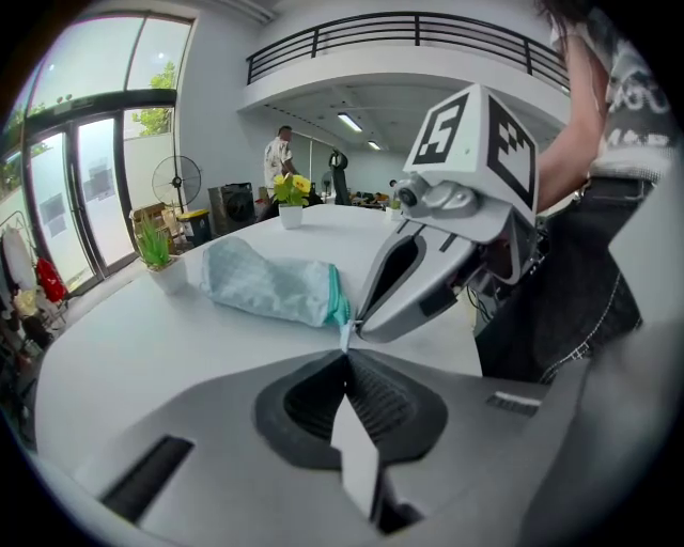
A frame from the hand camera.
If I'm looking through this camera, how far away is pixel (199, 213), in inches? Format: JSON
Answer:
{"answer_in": 70.1}
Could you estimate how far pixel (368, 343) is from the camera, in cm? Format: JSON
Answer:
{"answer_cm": 15.8}
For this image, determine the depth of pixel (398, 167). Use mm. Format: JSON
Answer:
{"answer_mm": 4871}
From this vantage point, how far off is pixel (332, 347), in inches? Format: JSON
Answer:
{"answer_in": 6.0}
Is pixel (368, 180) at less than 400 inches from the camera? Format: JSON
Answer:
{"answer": true}
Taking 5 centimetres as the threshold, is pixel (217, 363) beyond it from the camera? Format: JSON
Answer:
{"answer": true}
